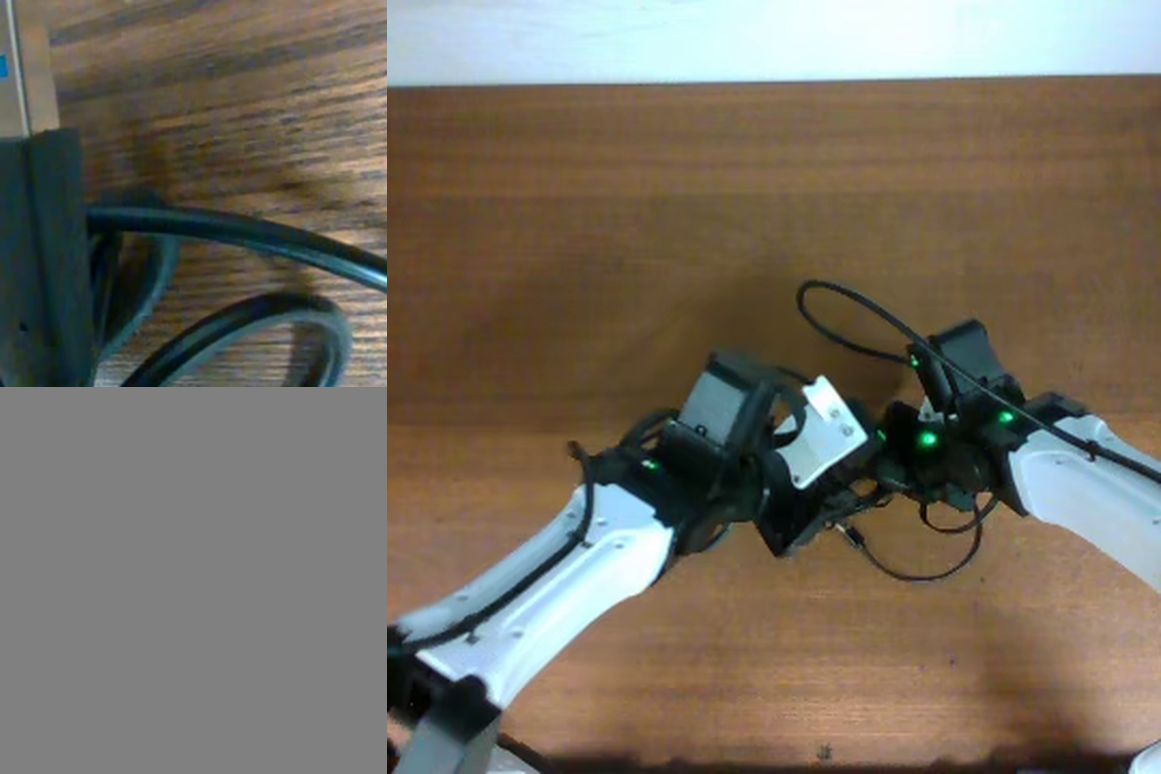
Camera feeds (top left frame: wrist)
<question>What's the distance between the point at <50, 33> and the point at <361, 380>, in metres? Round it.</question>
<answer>Estimated: 0.07 m.</answer>
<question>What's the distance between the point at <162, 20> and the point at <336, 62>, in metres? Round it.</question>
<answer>Estimated: 0.02 m.</answer>
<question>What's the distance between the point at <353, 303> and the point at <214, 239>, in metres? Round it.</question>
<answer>Estimated: 0.02 m.</answer>
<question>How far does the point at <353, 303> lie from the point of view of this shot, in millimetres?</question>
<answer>Roughly 90 mm.</answer>
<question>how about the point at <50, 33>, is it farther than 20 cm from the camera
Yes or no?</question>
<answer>no</answer>
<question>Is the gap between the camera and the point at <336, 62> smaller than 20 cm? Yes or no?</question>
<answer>yes</answer>
